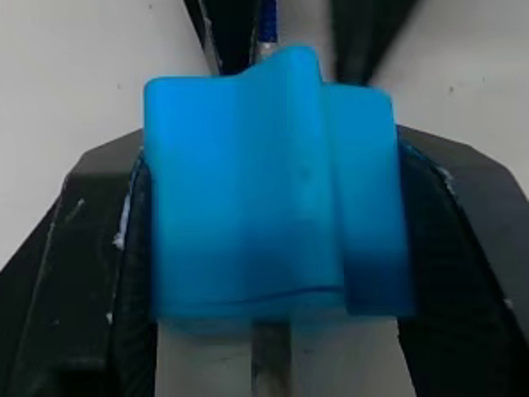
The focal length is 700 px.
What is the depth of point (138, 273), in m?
0.07
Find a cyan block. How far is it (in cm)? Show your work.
Location: (273, 200)
Edge pixels: (263, 59), (284, 320)
Size in pixels = sqrt((284 - 263)^2 + (320 - 59)^2) = 262 px
Physical size: about 3.0 cm
Distance = focal length * physical size / size in pixels = 700 * 3.0 / 262 = 8.0 cm
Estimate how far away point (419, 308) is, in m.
0.07
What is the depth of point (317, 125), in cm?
7.8
